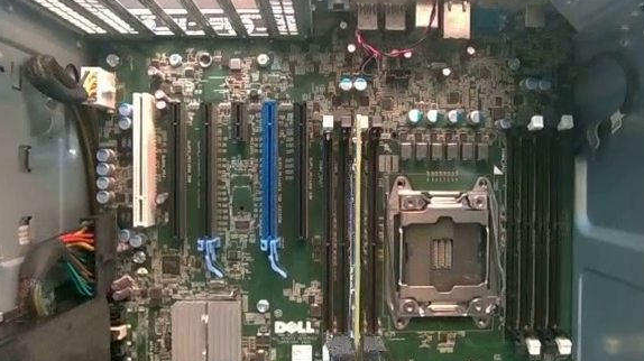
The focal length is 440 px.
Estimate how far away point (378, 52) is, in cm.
29.5
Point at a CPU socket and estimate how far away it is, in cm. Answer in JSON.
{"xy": [442, 235], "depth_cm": 29.8}
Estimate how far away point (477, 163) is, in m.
0.301
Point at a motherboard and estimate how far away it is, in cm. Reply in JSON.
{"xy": [310, 193], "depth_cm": 29.7}
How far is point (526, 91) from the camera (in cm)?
30.2
